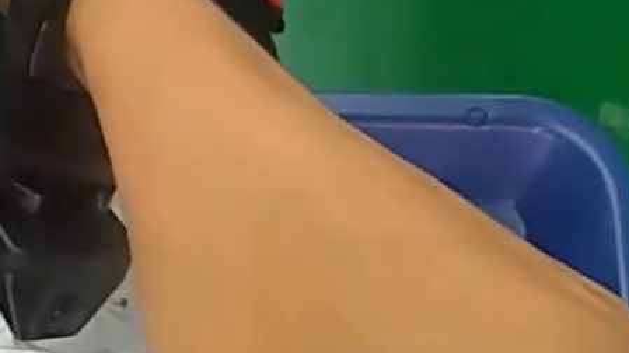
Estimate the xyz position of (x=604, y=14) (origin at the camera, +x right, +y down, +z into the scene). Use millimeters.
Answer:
(136, -76, 465)

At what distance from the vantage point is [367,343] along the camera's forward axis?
14.1 centimetres

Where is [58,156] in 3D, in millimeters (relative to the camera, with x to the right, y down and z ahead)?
(-57, -5, 212)

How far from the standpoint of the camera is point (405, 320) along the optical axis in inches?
5.50

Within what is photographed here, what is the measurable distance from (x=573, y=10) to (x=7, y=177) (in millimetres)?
327

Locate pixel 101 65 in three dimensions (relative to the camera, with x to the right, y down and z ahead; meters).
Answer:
(-0.040, -0.021, 0.178)

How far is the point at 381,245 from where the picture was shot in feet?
0.470

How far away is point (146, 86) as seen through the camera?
0.565 feet

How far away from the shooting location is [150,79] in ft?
0.567

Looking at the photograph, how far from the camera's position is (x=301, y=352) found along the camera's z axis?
0.473ft

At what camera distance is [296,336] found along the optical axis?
14.4 cm

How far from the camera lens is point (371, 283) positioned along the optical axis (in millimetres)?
141

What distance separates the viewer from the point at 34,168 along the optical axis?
0.688 ft

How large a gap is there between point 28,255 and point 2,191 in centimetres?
1.7
